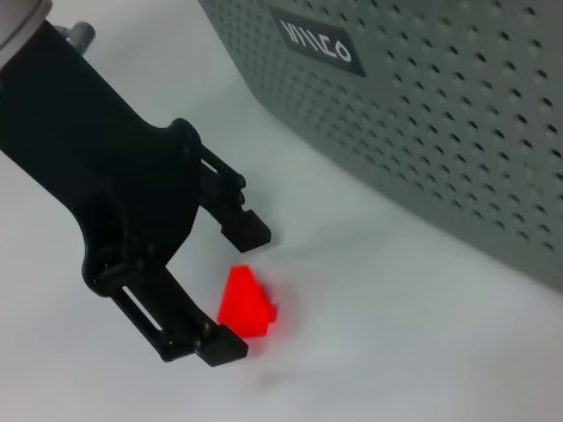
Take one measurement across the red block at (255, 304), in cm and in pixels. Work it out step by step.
Real size ≈ 2.5 cm
Endpoints: (223, 296), (276, 310)
Apparent size = √((276 − 223)² + (310 − 296)²) = 55 px
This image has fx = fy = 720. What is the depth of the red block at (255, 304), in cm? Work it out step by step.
Depth = focal length × real size ÷ apparent size = 720 × 2.5 ÷ 55 = 32.7 cm
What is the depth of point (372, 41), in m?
0.242
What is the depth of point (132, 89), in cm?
52.3
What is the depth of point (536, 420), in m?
0.251
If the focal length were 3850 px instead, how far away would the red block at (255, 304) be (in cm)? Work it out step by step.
Depth = focal length × real size ÷ apparent size = 3850 × 2.5 ÷ 55 = 175.0 cm
